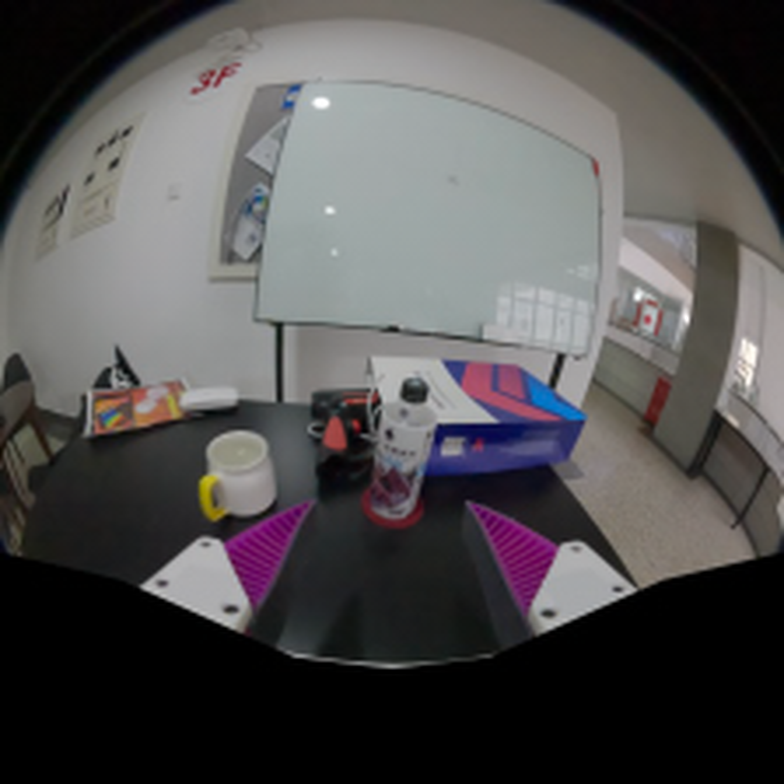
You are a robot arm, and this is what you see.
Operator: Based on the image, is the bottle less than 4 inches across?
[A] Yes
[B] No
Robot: A
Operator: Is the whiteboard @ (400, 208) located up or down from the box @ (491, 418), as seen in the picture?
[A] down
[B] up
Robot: B
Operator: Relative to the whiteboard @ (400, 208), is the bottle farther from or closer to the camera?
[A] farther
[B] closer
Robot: B
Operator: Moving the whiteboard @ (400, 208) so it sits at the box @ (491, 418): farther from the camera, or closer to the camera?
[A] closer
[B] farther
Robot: A
